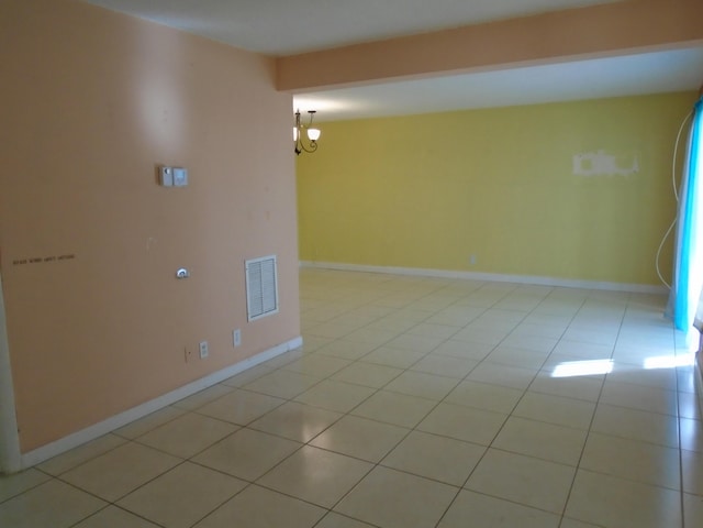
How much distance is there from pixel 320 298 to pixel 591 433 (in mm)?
3902

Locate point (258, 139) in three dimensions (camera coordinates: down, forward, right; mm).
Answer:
(-935, 3820, -696)

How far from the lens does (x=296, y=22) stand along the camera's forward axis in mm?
3023

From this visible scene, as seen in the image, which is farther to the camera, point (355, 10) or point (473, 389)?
point (473, 389)

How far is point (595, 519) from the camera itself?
2.10m

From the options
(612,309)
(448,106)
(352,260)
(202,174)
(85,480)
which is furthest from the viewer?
(352,260)

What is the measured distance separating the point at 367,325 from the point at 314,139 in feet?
9.02

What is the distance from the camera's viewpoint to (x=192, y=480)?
95.3 inches

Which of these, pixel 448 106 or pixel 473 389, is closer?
pixel 473 389

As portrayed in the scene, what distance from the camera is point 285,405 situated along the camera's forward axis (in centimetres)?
324

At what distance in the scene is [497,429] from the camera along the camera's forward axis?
2.89m

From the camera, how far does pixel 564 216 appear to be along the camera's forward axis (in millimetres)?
6582

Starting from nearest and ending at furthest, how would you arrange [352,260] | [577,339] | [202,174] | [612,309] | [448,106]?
[202,174], [577,339], [612,309], [448,106], [352,260]

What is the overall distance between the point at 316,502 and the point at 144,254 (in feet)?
5.68

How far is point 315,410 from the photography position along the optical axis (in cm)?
316

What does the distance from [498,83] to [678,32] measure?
237 cm

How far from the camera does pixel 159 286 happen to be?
3.13 m

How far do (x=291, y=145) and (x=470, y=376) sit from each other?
89.6 inches

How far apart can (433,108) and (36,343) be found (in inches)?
219

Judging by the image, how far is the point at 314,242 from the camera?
337 inches

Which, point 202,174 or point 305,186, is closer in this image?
point 202,174

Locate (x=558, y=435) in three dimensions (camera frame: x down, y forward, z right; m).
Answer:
(0.95, 2.82, 1.15)

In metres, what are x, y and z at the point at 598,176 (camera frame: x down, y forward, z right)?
(-1.09, 6.35, 3.08)
